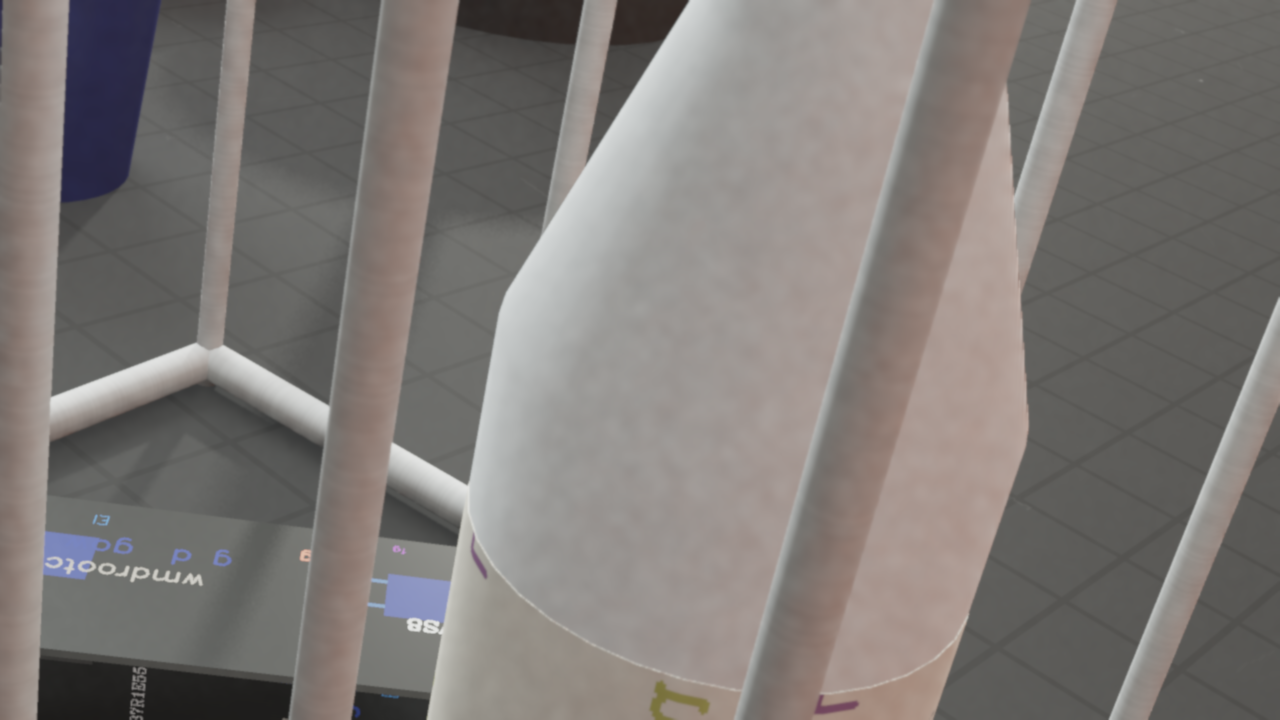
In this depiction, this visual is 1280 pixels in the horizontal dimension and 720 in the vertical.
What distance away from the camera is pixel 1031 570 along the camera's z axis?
436 millimetres

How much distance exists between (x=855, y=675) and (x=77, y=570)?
0.544 feet

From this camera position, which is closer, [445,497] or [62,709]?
[62,709]

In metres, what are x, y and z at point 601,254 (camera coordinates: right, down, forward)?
(-0.004, -0.011, 0.181)

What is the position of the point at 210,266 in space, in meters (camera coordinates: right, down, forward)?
(-0.101, -0.022, 0.422)

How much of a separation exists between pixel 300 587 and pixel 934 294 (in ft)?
0.682

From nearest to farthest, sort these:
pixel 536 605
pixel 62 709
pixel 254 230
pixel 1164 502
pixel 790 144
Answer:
pixel 790 144, pixel 536 605, pixel 62 709, pixel 1164 502, pixel 254 230

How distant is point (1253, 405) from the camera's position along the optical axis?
288mm

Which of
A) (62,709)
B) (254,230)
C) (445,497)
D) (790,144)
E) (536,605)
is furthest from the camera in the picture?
(254,230)

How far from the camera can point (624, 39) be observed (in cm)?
72.5

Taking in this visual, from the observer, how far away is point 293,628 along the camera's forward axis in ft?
0.991

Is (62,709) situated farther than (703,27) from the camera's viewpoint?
Yes

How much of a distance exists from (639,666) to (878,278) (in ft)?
0.240

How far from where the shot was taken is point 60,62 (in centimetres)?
17.4

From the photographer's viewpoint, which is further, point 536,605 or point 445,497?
point 445,497

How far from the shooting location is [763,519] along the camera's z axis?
175mm

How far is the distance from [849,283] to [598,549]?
38 mm

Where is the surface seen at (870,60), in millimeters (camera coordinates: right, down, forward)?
(22, -28, 168)

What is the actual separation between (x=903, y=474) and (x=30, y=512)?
9.5 cm

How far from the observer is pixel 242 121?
0.407m

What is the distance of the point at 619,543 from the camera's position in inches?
7.12

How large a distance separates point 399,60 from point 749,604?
67mm

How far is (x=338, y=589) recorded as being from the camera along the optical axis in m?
0.168
